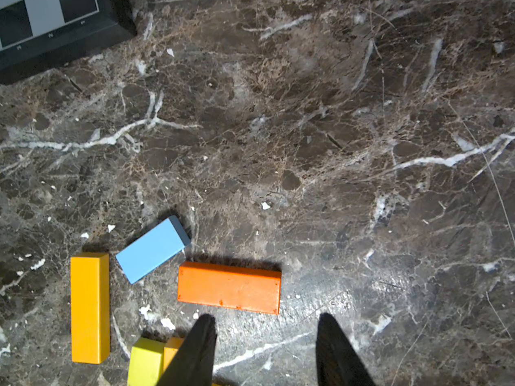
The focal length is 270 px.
Q1. how long the orange block located at (229, 288) in real life
Roughly is fine.
A1. roughly 0.09 m

